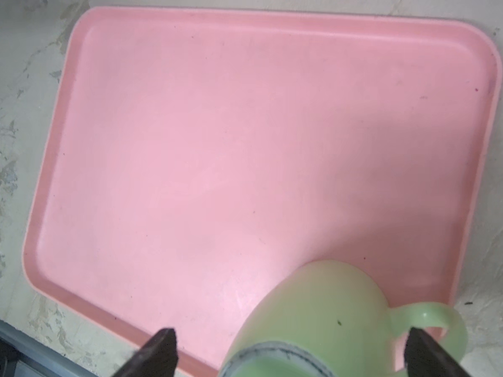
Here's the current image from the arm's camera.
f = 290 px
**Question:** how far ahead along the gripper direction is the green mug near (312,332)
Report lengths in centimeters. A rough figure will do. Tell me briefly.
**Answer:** About 1 centimetre along the axis.

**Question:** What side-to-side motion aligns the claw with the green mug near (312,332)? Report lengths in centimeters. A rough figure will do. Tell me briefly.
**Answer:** Something like 1 centimetre right.

